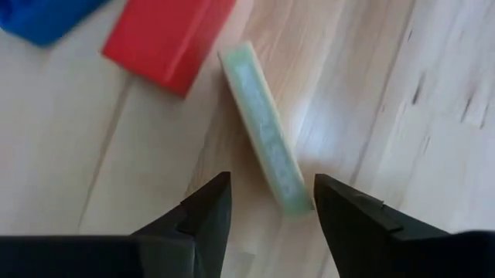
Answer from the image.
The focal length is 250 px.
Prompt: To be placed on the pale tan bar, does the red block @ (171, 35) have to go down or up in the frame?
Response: down

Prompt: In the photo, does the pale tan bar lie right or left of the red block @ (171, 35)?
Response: right

